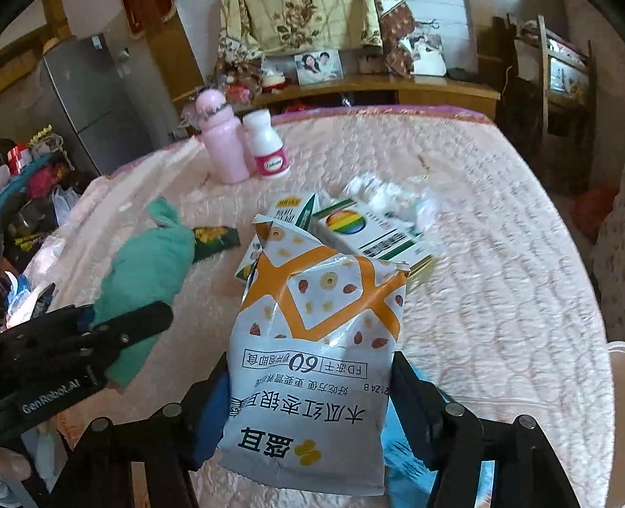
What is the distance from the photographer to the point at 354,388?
0.092 m

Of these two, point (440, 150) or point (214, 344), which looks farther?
point (440, 150)

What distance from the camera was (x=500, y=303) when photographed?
0.186m

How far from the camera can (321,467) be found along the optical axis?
0.072 m

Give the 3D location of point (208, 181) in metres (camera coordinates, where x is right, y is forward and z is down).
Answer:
(-0.195, 0.467, -0.142)

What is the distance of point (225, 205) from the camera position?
1.253ft

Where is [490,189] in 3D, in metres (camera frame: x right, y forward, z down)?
(0.238, 0.296, -0.095)

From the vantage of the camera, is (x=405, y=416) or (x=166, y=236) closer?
(x=405, y=416)

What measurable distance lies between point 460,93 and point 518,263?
1.233 meters

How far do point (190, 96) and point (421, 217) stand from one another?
6.578 feet

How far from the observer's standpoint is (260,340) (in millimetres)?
99

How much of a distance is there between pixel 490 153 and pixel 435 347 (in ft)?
1.252

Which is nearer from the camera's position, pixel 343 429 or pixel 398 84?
pixel 343 429

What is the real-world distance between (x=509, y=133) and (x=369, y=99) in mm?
854

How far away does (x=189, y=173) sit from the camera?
0.537m

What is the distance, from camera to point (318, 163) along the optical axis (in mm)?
415

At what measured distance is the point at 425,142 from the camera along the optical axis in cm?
41.5

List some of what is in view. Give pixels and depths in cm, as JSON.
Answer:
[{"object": "pink quilted bedspread", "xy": [500, 284], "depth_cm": 19.8}]
